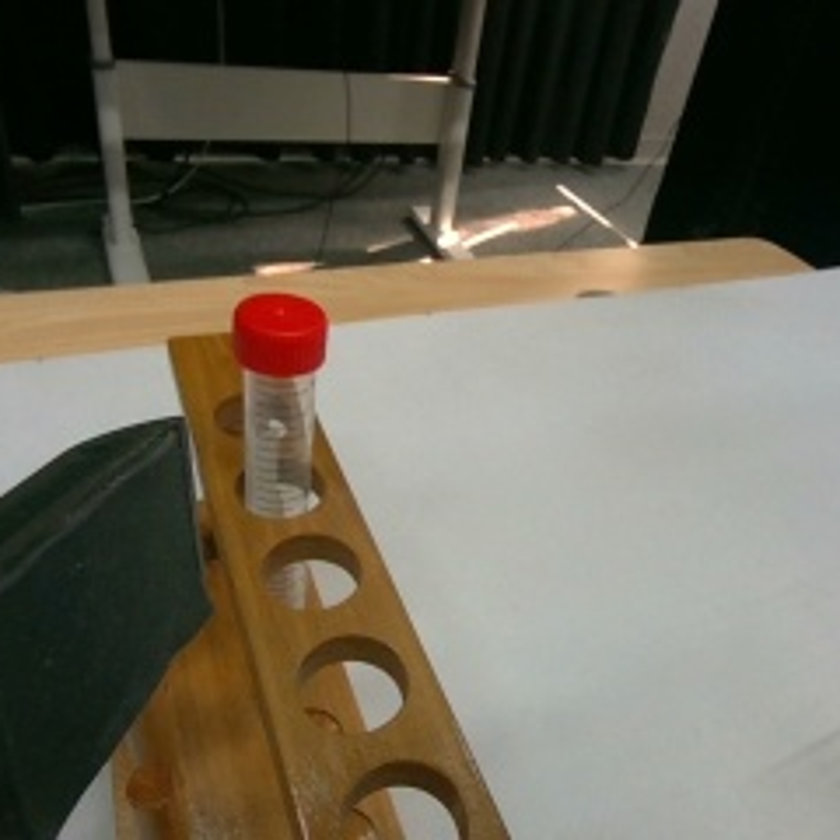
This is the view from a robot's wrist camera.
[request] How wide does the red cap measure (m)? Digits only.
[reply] 0.019
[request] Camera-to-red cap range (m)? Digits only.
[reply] 0.168
